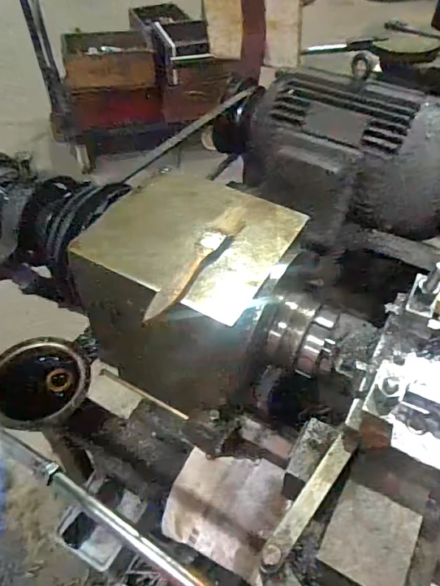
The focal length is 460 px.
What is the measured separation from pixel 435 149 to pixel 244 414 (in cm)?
41.5

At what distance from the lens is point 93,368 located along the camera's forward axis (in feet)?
2.06

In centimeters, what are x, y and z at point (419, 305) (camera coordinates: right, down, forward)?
(19.6, 1.2, 45.6)

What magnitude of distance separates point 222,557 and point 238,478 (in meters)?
0.09

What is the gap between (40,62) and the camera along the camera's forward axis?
2.00 meters

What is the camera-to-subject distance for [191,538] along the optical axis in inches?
21.97

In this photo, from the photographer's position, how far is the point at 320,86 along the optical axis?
0.66 metres

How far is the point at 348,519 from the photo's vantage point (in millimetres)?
395

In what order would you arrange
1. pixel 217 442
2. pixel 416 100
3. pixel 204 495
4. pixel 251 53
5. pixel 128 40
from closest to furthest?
pixel 217 442 < pixel 204 495 < pixel 416 100 < pixel 251 53 < pixel 128 40

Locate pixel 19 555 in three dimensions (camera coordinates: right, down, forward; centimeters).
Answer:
(-49.3, 64.4, 113.7)

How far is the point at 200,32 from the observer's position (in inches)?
84.59

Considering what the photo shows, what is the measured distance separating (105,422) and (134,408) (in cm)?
4.2

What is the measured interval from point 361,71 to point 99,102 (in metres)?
1.89

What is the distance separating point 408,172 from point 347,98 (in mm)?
134

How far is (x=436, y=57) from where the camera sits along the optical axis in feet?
3.75

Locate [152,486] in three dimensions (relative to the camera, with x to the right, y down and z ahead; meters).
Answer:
(-0.090, 0.257, 0.615)

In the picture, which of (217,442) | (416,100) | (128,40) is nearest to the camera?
(217,442)

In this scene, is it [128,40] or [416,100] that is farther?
[128,40]

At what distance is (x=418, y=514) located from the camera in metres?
0.40

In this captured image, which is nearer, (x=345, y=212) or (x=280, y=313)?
(x=280, y=313)

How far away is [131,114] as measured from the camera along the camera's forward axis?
2.31 meters

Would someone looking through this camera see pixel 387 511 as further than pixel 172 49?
No

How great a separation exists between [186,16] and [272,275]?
2182 mm
